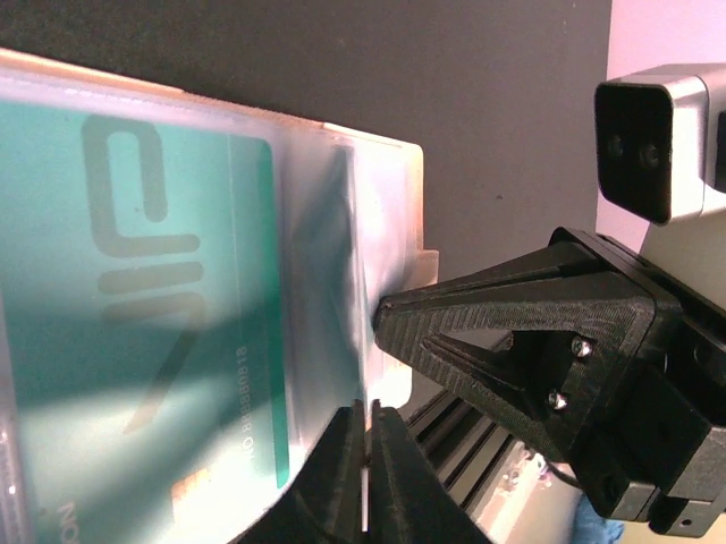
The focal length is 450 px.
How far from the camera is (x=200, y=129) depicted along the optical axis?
92 mm

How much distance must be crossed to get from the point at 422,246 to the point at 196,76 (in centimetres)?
10.4

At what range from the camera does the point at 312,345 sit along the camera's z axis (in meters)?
0.13

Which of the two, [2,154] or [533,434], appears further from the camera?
[533,434]

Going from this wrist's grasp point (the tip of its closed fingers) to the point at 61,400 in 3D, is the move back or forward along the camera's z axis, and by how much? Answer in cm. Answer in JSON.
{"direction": "back", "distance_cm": 2.1}

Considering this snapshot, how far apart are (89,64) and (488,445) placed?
11.45 inches

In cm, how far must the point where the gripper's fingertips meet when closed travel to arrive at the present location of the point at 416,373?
10.7

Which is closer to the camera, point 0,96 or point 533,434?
point 0,96

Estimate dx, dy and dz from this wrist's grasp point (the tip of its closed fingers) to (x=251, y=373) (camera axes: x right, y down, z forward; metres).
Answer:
(-0.029, -0.009, 0.015)

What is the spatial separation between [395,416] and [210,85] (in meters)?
0.08

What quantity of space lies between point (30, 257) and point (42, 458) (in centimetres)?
3.3

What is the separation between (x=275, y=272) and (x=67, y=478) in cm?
6.0

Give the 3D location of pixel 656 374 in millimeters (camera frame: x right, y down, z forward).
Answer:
(87, 29, 130)

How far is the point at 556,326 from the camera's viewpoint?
13.3 centimetres

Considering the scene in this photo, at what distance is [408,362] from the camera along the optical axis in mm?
150

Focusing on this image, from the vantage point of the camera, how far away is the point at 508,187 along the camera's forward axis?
0.28 metres

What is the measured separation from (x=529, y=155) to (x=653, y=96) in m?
0.19

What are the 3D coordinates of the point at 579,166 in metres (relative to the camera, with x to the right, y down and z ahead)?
(0.226, -0.116, 0.464)

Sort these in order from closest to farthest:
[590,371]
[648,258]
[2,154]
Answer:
[2,154]
[590,371]
[648,258]

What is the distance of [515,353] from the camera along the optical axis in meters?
0.17

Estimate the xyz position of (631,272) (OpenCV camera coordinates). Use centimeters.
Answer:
(8.7, -0.1, 14.4)

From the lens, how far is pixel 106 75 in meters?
0.08

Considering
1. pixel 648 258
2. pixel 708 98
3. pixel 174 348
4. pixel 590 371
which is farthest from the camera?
pixel 648 258

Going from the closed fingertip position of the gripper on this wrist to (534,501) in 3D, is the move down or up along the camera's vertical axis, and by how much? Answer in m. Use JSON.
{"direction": "down", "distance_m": 0.182}

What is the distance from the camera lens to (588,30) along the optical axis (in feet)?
1.44

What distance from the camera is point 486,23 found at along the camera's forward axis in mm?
226

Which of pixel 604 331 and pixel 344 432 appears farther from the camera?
pixel 604 331
